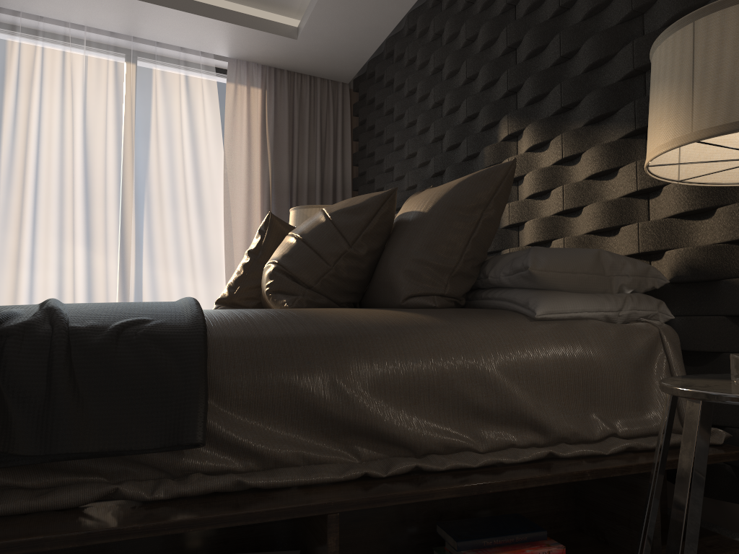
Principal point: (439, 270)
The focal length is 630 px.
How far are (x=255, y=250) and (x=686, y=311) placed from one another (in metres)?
1.54

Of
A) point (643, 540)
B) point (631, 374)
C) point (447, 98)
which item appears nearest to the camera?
point (643, 540)

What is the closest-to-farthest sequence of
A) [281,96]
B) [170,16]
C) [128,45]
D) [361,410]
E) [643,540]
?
1. [361,410]
2. [643,540]
3. [170,16]
4. [128,45]
5. [281,96]

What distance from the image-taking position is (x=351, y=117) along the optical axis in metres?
5.25

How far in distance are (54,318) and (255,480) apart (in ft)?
1.61

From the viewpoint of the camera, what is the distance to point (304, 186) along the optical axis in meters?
4.87

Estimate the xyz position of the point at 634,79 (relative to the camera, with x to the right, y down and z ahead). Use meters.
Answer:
(0.65, -0.63, 2.11)

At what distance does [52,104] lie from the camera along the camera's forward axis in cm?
402

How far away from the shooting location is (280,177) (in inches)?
188

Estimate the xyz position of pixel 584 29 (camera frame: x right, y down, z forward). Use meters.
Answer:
(0.54, -0.89, 2.34)

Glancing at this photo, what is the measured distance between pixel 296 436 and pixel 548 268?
808mm

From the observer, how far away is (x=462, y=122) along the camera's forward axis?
3.26 meters

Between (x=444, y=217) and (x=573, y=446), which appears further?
(x=444, y=217)

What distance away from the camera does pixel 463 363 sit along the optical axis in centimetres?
148

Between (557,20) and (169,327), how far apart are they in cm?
195

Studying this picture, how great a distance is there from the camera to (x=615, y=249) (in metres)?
2.17

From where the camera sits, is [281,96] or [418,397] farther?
[281,96]

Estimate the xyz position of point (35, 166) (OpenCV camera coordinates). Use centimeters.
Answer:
(-253, -65, 398)

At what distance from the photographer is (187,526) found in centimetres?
105

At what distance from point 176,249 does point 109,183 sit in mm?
598

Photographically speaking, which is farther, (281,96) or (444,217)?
(281,96)

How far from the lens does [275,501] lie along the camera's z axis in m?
1.15

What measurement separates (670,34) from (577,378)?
84 cm
